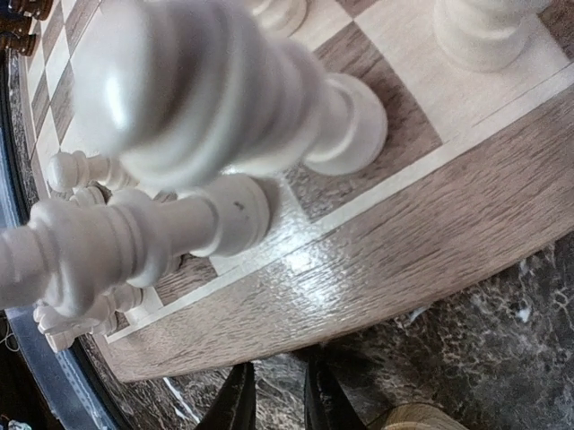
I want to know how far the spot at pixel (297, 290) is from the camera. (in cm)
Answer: Roughly 7.2 centimeters.
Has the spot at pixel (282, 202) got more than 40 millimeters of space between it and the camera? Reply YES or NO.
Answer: YES.
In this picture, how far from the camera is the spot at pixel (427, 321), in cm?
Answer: Roughly 7.8 centimeters.
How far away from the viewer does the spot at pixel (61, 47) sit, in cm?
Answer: Roughly 11.2 centimeters.
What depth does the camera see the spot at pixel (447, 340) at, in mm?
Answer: Roughly 75 millimeters.
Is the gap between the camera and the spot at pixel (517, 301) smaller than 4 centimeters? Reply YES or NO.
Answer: NO.
